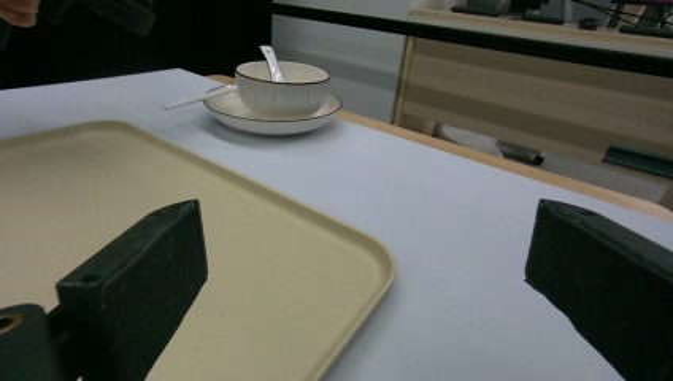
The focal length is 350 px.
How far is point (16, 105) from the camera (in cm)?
43.7
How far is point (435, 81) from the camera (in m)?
1.38
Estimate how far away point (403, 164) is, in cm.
38.7
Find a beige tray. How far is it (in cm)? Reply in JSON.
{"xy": [302, 273], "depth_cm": 22.5}
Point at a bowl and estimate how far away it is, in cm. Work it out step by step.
Position in the image: (286, 99)
Edge pixels: (236, 87), (328, 92)
Apparent size = √((328 − 236)² + (92 − 87)²) = 92 px
Actual size ≈ 10.6 cm
Distance from the camera = focal length × actual size ÷ apparent size = 350 × 10.6 ÷ 92 = 40.3 cm
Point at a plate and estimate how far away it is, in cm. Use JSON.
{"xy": [307, 124], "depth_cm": 40.2}
